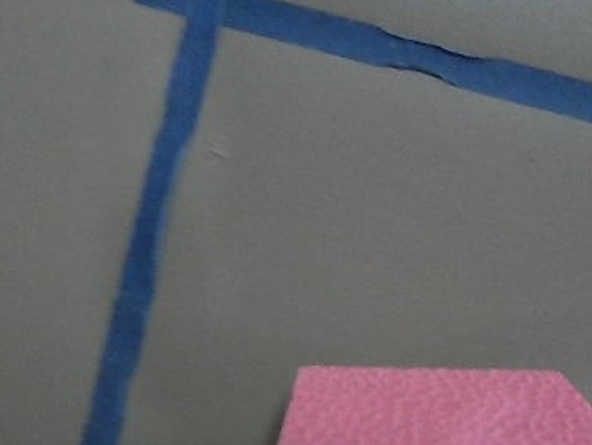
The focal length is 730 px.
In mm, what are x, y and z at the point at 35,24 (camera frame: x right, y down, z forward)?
(-67, -51, 198)

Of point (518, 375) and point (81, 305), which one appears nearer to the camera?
point (518, 375)

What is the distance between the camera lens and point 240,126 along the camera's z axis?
19.4 centimetres

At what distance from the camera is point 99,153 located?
19.8cm

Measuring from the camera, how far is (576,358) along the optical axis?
0.616 ft

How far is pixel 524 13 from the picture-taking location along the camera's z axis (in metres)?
0.185

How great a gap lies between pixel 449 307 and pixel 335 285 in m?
0.031

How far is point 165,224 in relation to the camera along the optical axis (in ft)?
0.647

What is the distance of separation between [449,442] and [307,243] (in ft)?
0.238

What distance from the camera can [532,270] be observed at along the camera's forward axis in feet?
0.616

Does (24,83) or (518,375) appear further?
(24,83)

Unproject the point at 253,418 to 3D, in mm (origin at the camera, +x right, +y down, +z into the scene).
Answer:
(-11, 52, 197)

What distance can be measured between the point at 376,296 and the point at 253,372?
1.51 inches

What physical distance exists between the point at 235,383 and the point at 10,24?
11.0 cm

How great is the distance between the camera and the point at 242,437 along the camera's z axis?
7.78 inches

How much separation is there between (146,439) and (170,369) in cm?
2.0

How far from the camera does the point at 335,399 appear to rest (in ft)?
0.519

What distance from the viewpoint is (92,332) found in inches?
7.89

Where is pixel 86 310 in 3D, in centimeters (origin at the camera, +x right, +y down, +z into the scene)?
(-5.5, 2.3, 20.0)

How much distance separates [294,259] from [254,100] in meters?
0.043
